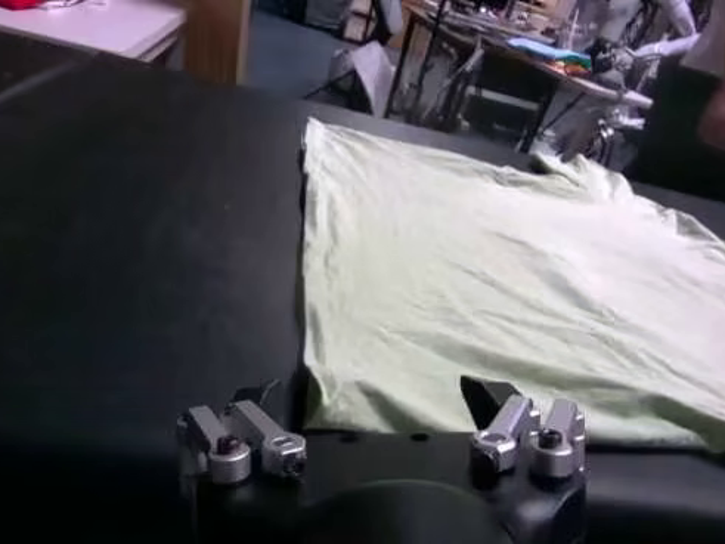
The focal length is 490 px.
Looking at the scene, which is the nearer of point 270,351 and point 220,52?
point 270,351

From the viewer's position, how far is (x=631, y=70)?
2.462 meters

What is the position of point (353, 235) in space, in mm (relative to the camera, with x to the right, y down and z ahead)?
(-7, -29, 396)

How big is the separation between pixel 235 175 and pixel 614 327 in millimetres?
343

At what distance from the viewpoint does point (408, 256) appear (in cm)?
39.2

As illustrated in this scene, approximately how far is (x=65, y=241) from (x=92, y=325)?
0.082m

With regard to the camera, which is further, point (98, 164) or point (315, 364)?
point (98, 164)

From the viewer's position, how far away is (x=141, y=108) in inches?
20.13

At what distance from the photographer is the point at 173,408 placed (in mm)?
221

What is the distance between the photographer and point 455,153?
0.657 meters

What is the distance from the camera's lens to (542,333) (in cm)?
34.7

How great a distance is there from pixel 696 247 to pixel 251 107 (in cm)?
56.2

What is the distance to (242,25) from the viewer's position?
3.312 feet

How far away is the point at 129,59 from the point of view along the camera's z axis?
627mm

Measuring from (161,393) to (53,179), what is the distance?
22.6cm

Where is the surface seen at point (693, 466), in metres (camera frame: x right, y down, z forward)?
(0.194, 0.114, 0.284)

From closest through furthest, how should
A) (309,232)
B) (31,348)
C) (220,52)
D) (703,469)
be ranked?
(31,348) < (703,469) < (309,232) < (220,52)

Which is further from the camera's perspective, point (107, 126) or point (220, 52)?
point (220, 52)

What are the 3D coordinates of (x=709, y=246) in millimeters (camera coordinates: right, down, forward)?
(424, -32, 593)

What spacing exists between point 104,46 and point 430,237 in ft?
1.860

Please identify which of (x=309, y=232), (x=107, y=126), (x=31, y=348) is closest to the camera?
(x=31, y=348)

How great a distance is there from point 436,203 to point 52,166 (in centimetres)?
34.0

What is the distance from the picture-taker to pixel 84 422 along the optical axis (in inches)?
8.05
